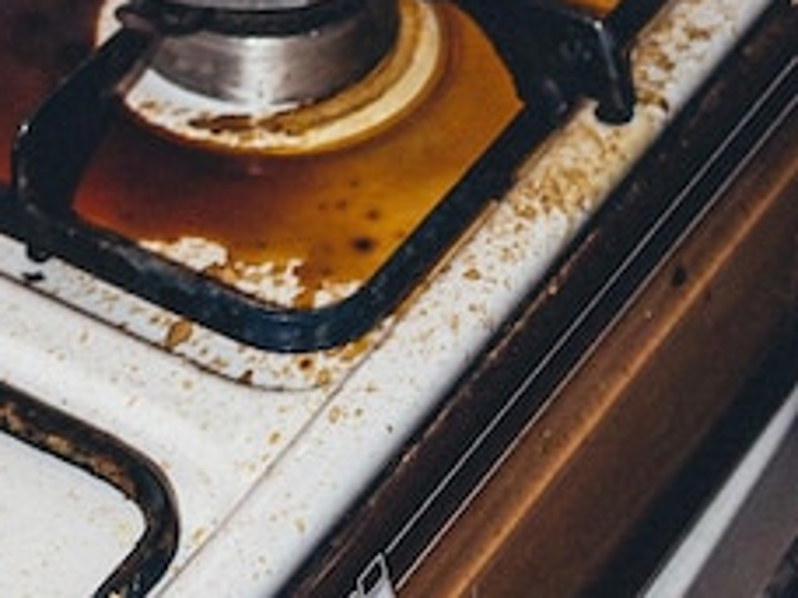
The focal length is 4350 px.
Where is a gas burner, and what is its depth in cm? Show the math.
Position in the image: (309, 113)
Opposite edges: (152, 127), (446, 68)
Span in the image = √((446 − 152)² + (127 − 68)²) = 300 px
Actual span ≈ 6.7 cm
Distance = focal length × actual span / span in the image = 4350 × 6.7 / 300 = 97.2 cm
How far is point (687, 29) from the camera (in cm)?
97.2
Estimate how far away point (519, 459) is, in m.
0.898
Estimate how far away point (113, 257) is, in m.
0.917
